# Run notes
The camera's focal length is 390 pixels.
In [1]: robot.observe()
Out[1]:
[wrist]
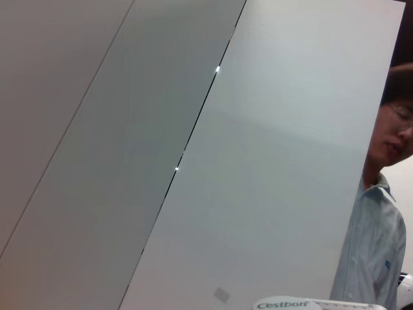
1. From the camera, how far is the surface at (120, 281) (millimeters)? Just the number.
821
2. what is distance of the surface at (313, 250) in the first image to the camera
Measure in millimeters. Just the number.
831
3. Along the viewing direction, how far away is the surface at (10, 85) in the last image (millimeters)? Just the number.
446
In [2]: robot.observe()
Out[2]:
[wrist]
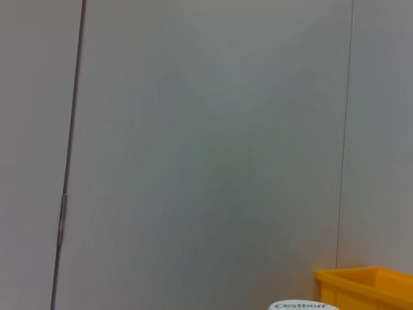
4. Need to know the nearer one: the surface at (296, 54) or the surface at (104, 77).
surface at (104, 77)
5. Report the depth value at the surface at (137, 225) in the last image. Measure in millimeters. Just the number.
397
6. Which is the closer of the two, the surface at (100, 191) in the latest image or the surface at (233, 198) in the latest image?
surface at (100, 191) in the latest image
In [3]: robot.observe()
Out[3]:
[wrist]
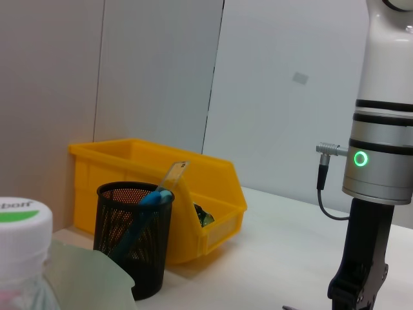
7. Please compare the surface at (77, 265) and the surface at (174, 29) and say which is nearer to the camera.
surface at (77, 265)
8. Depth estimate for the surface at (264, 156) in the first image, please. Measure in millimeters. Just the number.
916
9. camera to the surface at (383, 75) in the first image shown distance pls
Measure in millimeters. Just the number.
946
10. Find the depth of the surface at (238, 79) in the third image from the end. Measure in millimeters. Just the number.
999
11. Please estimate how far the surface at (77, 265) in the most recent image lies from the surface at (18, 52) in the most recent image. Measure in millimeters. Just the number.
240
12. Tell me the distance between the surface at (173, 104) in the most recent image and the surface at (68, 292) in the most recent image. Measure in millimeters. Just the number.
469
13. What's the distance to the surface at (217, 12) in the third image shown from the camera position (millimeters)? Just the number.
869
